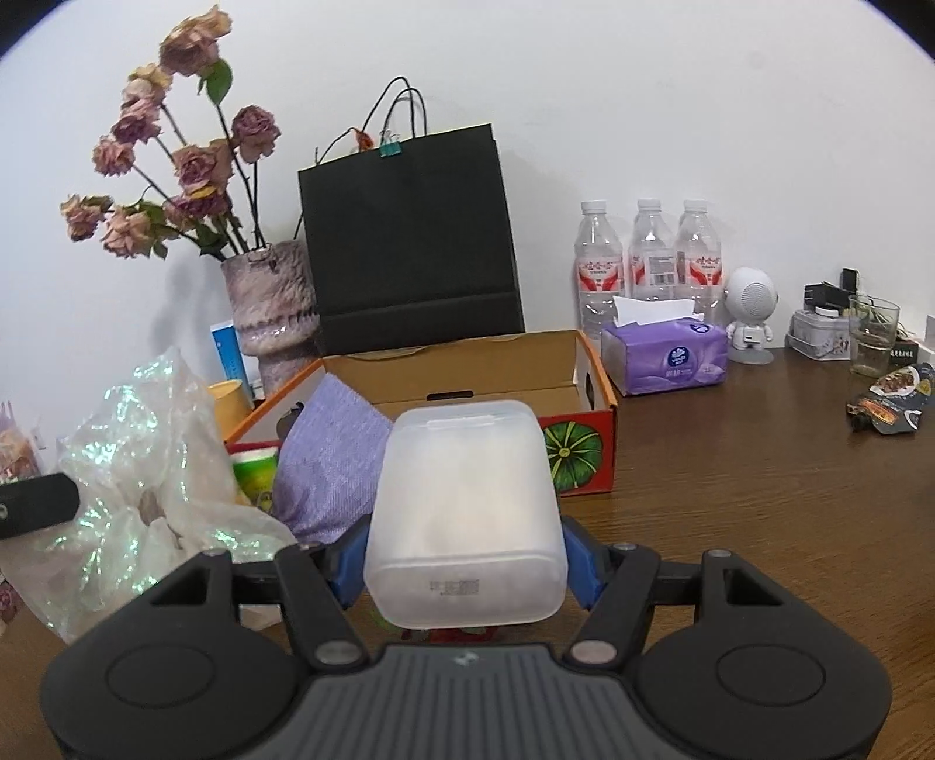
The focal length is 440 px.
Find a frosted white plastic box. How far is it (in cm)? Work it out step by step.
Pixel: (467, 508)
Edge pixels: (371, 522), (559, 509)
Size in the image = sqrt((559 - 371)^2 + (522 - 509)^2) = 188 px
Real size: about 5.4 cm
Distance = focal length * real size / size in the image = 440 * 5.4 / 188 = 12.6 cm
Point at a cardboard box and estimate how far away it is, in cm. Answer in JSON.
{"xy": [467, 368], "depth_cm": 52.5}
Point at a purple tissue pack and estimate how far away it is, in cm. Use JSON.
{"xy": [667, 356], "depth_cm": 45.0}
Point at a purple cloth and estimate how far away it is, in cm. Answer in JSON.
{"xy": [336, 467], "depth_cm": 30.0}
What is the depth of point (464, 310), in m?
0.502
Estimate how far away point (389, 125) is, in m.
0.515
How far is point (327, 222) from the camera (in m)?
0.482
